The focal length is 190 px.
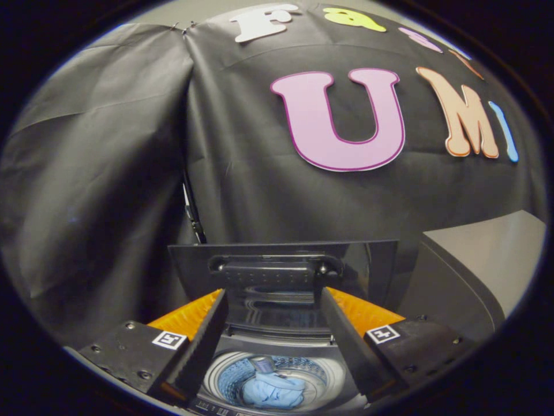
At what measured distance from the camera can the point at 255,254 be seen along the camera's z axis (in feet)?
0.784

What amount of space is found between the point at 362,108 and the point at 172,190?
49.3 centimetres

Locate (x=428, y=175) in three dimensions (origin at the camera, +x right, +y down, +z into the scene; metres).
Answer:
(0.357, -0.093, 0.334)

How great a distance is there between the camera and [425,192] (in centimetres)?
35.0

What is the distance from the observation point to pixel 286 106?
38.0cm

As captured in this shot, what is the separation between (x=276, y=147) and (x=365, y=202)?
25.4cm

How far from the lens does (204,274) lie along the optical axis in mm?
265

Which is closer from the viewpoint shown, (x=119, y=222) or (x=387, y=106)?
(x=119, y=222)

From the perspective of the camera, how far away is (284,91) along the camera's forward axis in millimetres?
367

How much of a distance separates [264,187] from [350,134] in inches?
9.75

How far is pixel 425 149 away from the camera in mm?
315

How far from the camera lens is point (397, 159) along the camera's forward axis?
1.151 feet

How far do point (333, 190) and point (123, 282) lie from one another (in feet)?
1.669

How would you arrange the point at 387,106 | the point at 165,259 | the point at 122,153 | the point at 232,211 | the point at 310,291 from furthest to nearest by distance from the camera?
the point at 232,211 → the point at 165,259 → the point at 387,106 → the point at 122,153 → the point at 310,291

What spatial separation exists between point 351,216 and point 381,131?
0.238 m

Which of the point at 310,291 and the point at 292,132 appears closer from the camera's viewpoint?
the point at 310,291

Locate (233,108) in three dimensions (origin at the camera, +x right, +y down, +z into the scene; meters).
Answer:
(-0.108, -0.289, 0.406)

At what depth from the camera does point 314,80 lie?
33.5 centimetres

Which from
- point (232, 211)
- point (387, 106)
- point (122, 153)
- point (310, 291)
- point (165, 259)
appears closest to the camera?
point (310, 291)

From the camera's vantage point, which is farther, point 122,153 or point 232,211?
point 232,211

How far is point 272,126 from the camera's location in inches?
16.08

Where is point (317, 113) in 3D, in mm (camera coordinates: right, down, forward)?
(91, -243, 367)
